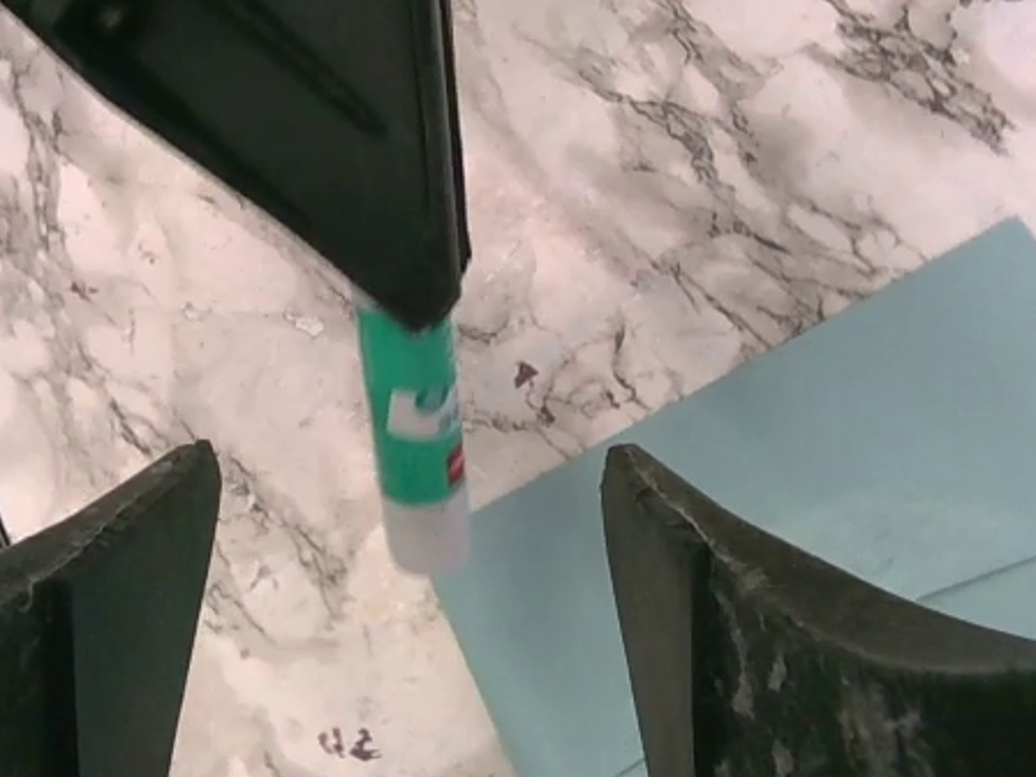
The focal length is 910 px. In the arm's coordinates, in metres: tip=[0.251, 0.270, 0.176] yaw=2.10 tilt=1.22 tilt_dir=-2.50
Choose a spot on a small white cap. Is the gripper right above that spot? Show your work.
Small white cap: at (426, 537)
Where the gripper would land: (575, 560)
Error right in the picture ≈ -0.014 m
Error up in the picture ≈ -0.004 m
Picture right, in the arm's axes = (cos(yaw), sin(yaw)) = (cos(2.10), sin(2.10)) = (-0.505, 0.863)
Picture up, in the arm's axes = (-sin(yaw), cos(yaw)) = (-0.863, -0.505)
Move = error right · picture right + error up · picture up = -0.014 · (-0.505, 0.863) + (-0.004) · (-0.863, -0.505) = (0.011, -0.010) m
New position = tip + move = (0.251, 0.270) + (0.011, -0.010) = (0.262, 0.260) m
Length of the move = √(0.011² + (-0.010)²) = 0.015 m
Lined up (within 0.02 m)? 0.015 < 0.02, so yes
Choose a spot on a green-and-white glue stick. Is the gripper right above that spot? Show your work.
Green-and-white glue stick: at (405, 364)
Where the gripper would land: (575, 560)
Error right in the picture ≈ -0.007 m
Error up in the picture ≈ 0.024 m
Picture right, in the arm's axes = (cos(yaw), sin(yaw)) = (cos(2.10), sin(2.10)) = (-0.505, 0.863)
Picture up, in the arm's axes = (-sin(yaw), cos(yaw)) = (-0.863, -0.505)
Move = error right · picture right + error up · picture up = -0.007 · (-0.505, 0.863) + 0.024 · (-0.863, -0.505) = (-0.017, -0.018) m
New position = tip + move = (0.251, 0.270) + (-0.017, -0.018) = (0.234, 0.252) m
Length of the move = √((-0.017)² + (-0.018)²) = 0.025 m
Lined up (within 0.02 m)? 0.025 ≥ 0.02, so no
